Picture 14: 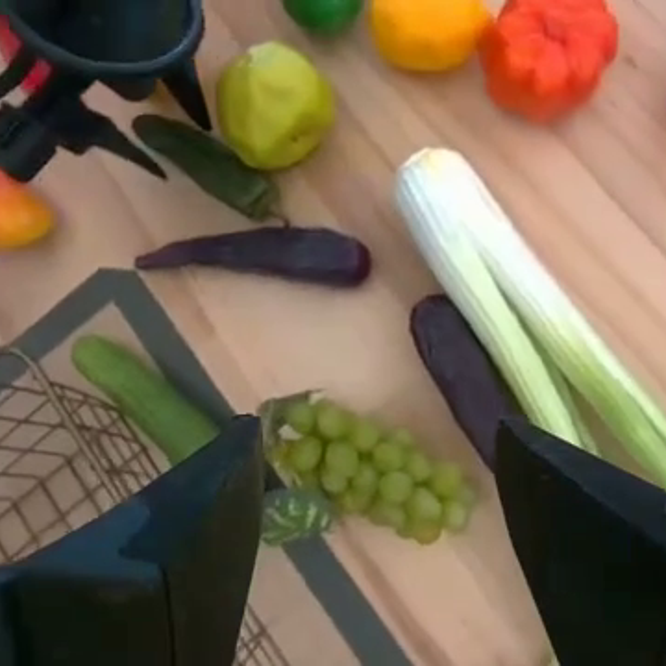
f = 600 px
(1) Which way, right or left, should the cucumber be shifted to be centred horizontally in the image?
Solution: right
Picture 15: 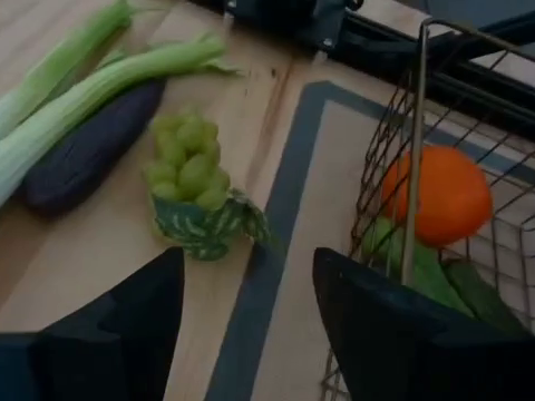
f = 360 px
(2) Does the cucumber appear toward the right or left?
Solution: right
